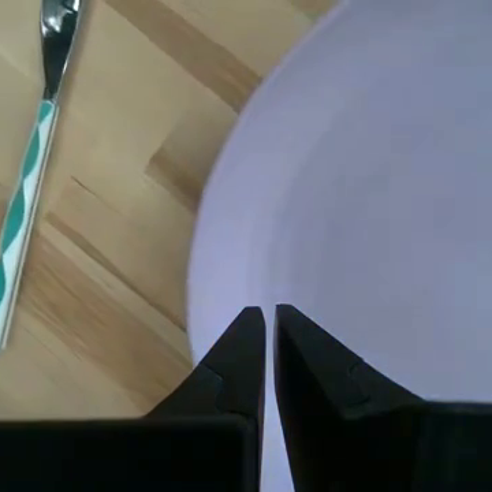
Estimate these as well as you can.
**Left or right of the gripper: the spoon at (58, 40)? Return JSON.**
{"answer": "left"}

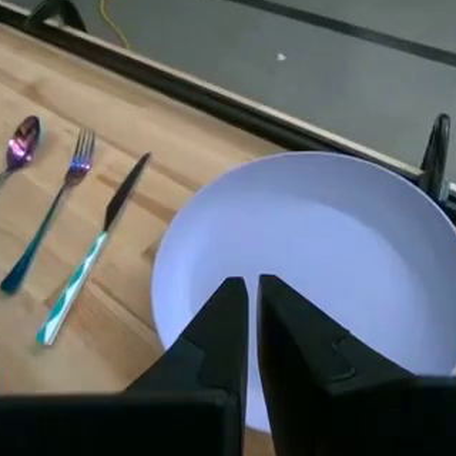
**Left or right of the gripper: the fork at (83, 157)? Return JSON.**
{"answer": "left"}

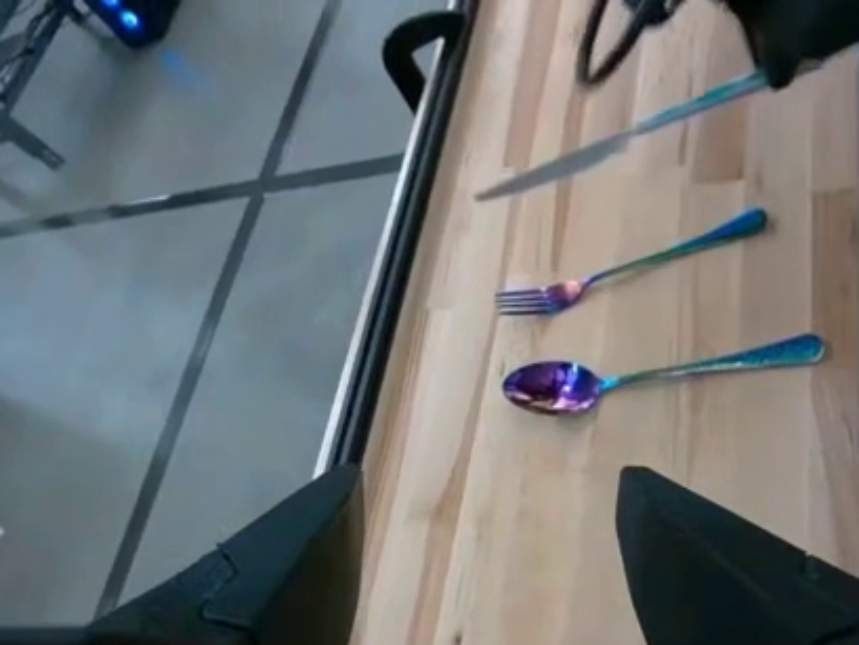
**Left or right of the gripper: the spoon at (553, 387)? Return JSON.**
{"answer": "right"}

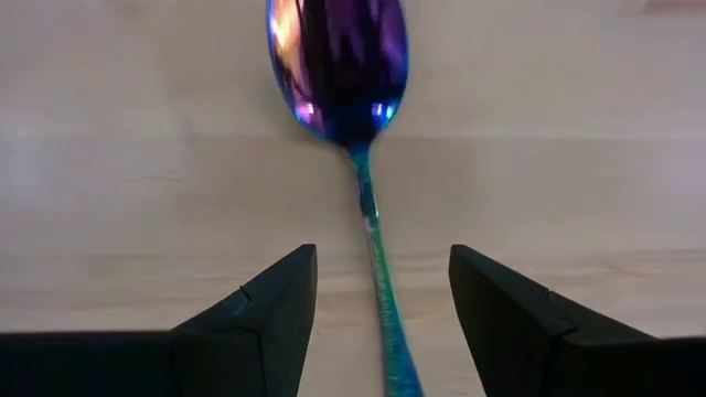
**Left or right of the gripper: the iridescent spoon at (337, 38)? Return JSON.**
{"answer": "left"}

